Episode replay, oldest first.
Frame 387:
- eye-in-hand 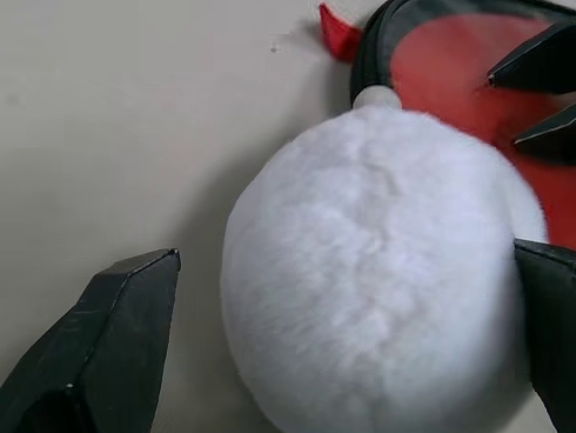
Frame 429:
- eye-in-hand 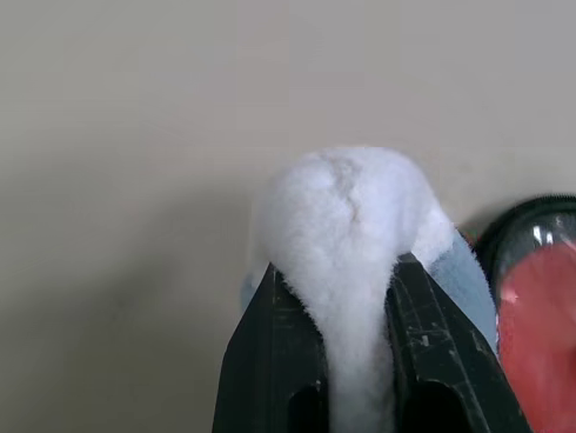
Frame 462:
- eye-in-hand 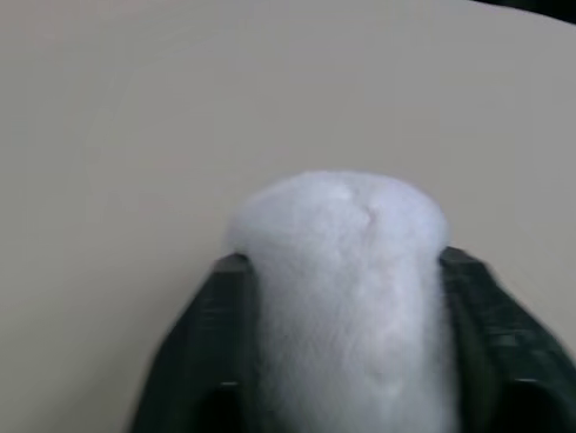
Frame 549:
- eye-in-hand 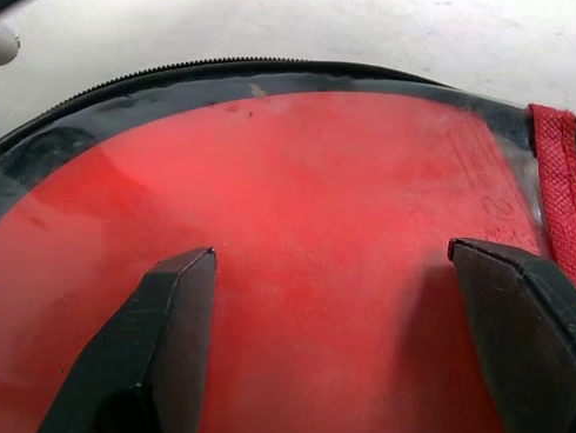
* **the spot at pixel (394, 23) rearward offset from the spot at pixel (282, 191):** 7 cm
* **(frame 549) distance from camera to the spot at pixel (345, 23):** 19 cm
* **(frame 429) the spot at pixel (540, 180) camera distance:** 23 cm
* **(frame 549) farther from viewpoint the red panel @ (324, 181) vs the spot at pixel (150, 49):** the spot at pixel (150, 49)
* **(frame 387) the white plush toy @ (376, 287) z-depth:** 8 cm
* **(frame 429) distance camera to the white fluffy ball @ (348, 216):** 8 cm
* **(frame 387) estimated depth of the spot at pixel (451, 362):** 8 cm
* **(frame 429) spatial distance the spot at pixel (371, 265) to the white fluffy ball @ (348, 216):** 1 cm
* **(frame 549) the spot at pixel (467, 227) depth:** 12 cm
